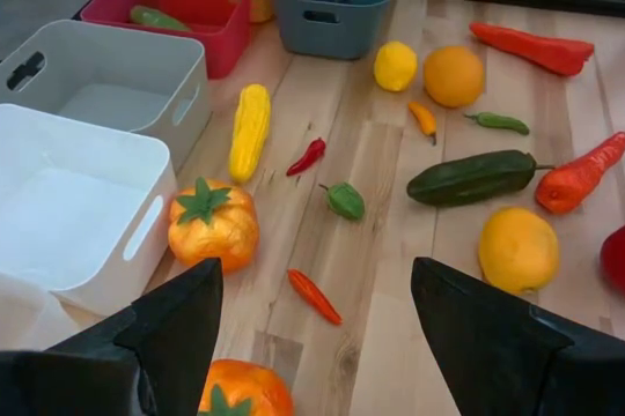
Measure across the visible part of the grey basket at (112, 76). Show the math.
Physical size ≈ 20.7 cm
Opposite edges: (19, 48), (210, 112)
Apparent size = √((210 − 19)² + (112 − 48)²) = 201 px
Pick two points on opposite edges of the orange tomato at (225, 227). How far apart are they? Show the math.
Physical size ≈ 7.1 cm
Opposite edges: (169, 216), (258, 234)
Apparent size = √((258 − 169)² + (234 − 216)²) = 91 px
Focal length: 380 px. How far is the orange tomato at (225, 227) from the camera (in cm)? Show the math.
Distance = focal length × physical size / apparent size = 380 × 7.1 / 91 = 29.6 cm
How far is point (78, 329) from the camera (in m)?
0.305
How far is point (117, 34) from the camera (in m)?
0.407
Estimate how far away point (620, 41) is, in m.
0.495
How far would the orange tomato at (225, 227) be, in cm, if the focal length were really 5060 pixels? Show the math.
Distance = focal length × physical size / apparent size = 5060 × 7.1 / 91 = 394.8 cm
